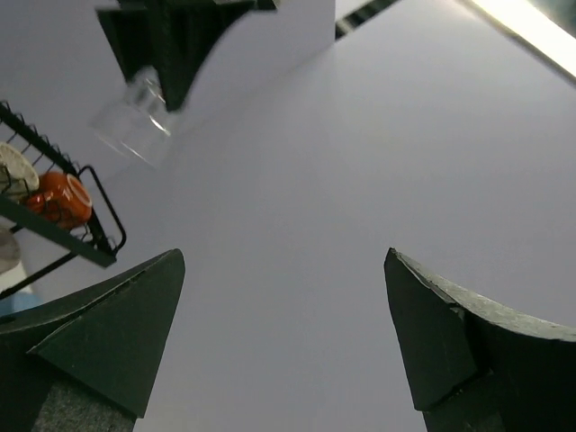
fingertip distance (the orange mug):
41.8 cm.
